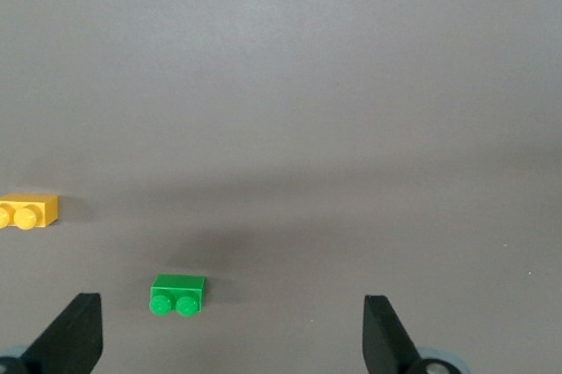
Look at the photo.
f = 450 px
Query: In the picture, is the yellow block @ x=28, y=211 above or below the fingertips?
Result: above
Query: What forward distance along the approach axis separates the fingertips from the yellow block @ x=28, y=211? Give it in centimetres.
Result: 34.7 centimetres
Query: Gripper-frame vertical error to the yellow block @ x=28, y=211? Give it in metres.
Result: down: 0.056 metres
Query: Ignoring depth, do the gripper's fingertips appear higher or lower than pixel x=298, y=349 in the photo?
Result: higher
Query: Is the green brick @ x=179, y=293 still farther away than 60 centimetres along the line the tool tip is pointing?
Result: nope
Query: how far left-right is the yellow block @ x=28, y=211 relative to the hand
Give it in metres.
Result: left: 0.264 metres
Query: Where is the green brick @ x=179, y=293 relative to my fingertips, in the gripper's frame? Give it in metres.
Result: left: 0.092 metres; down: 0.161 metres; forward: 0.365 metres
